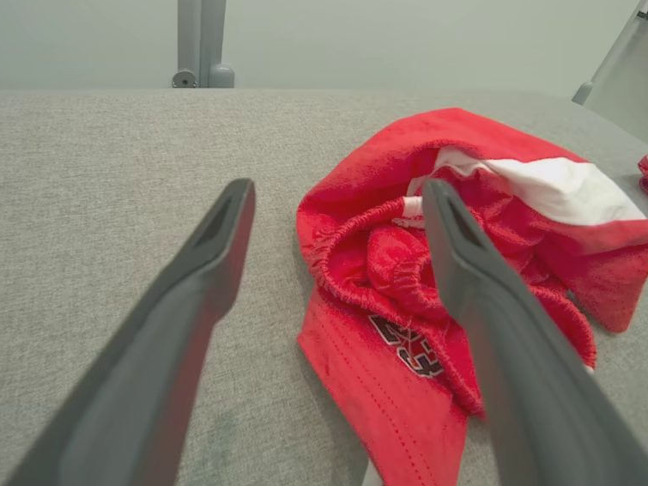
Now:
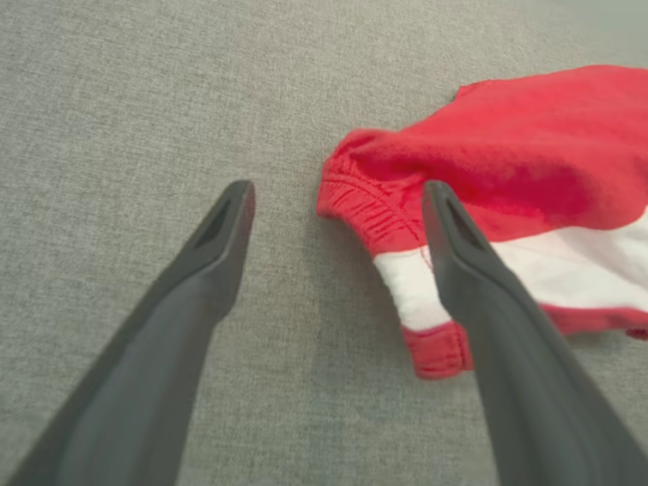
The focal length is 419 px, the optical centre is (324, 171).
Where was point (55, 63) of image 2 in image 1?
out of view
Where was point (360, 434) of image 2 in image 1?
out of view
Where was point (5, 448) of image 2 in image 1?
out of view
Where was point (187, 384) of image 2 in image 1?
on the gripper
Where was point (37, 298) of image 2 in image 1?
out of view
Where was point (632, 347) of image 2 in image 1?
out of view
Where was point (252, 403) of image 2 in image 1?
out of view
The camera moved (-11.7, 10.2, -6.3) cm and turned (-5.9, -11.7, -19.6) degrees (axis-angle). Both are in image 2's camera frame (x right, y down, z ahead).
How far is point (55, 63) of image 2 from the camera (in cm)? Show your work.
Match in image 1: out of view, so can't triangulate
Estimated depth ≈ 17.2 cm
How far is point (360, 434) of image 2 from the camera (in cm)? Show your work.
Match in image 1: out of view, so can't triangulate
Estimated depth ≈ 13.9 cm
